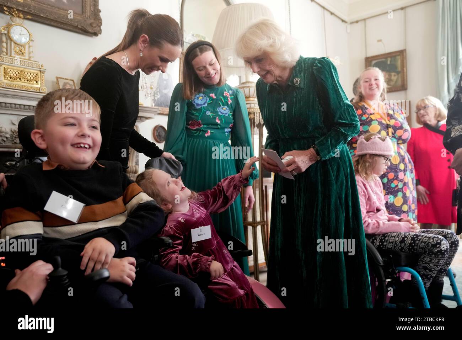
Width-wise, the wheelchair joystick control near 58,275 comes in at 0.05 m.
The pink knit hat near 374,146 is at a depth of 2.26 m.
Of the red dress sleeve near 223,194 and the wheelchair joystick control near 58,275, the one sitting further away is the red dress sleeve.
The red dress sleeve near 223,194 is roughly 0.10 m across.
